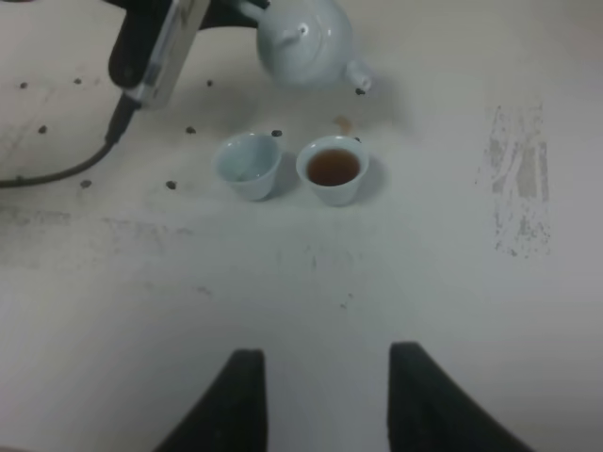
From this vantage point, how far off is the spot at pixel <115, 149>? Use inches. 22.1in
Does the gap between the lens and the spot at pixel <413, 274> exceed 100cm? No
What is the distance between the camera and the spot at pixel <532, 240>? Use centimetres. 42.6cm
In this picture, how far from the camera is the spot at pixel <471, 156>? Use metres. 0.487m
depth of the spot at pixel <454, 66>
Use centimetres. 56.5cm
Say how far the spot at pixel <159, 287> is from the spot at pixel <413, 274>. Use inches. 7.7in
